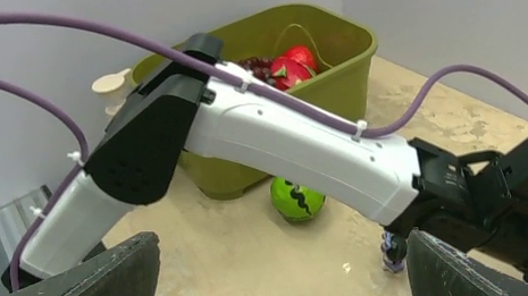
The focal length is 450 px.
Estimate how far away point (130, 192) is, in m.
0.356
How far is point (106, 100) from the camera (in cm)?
64.6
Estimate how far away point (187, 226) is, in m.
0.704
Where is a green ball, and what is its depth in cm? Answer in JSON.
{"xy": [300, 203], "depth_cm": 63.5}
